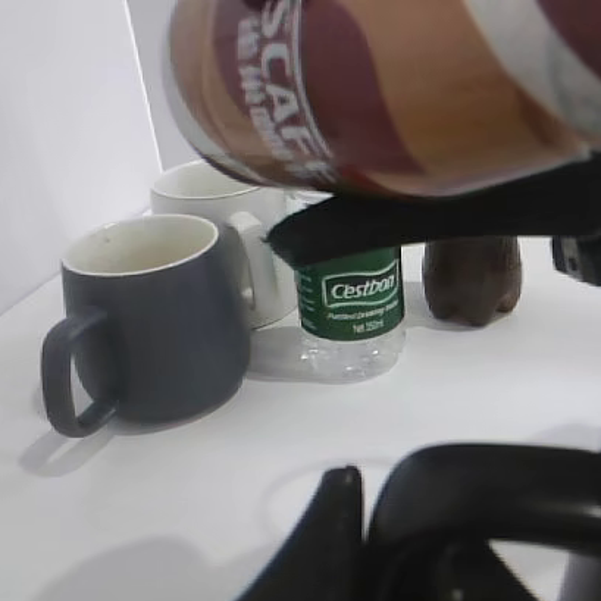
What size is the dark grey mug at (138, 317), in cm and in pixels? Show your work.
Physical size ~ 11.1 cm
Endpoints: (122, 222), (156, 422)
Apparent size = sqrt((156 - 122)**2 + (422 - 222)**2) = 203 px
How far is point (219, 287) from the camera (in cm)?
36.0
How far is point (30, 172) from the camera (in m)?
0.515
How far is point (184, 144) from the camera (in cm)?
68.3
